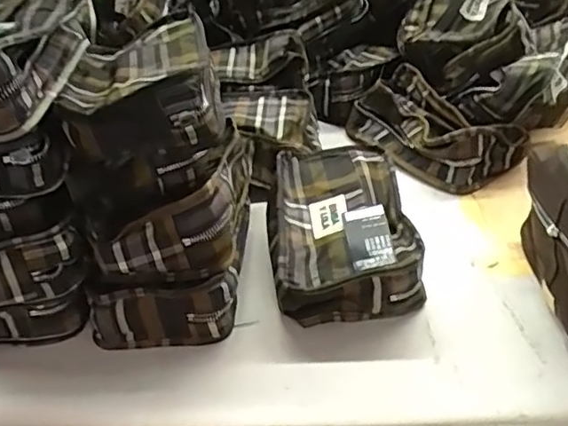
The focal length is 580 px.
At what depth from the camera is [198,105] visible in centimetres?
42.3

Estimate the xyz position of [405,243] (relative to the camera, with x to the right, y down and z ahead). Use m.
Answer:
(0.102, 0.026, 0.495)

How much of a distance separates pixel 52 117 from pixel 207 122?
0.367 feet

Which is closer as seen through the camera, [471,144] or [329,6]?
[471,144]

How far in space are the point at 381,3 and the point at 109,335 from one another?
0.583 meters

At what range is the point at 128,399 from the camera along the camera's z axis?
44.6 cm

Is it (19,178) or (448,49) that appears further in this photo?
(448,49)

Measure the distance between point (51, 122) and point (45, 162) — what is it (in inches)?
1.20

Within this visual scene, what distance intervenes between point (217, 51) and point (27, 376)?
427 millimetres

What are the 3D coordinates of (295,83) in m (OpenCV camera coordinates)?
(0.013, -0.149, 0.675)

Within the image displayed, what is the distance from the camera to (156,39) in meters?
0.540

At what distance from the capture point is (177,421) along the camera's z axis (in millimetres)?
429

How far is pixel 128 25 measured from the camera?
2.100ft

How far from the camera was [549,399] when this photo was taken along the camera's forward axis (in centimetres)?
43.2

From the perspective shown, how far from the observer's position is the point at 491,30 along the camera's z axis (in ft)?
2.288

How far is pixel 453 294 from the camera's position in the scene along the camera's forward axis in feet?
1.703

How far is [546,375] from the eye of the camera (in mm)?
449

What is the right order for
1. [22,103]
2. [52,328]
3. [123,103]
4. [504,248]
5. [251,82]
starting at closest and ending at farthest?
[22,103]
[123,103]
[52,328]
[504,248]
[251,82]

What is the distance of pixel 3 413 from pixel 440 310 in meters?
0.360

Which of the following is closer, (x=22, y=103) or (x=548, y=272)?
(x=22, y=103)

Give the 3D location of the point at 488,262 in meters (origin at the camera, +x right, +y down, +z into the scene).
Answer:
(0.191, 0.046, 0.553)

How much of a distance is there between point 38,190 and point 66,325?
132 mm

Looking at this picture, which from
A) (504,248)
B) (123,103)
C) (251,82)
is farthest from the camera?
(251,82)
